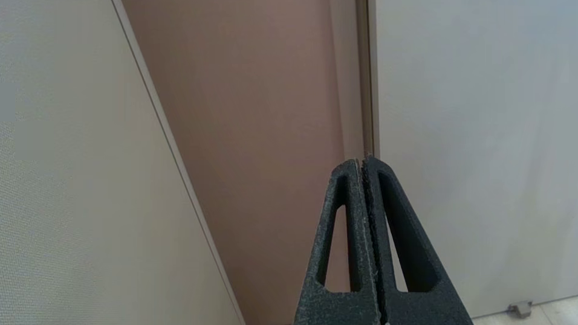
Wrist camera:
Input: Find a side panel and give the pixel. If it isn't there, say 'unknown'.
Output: 46,196
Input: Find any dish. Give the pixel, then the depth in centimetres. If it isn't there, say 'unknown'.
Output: unknown
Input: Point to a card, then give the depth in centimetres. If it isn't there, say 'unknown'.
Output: unknown
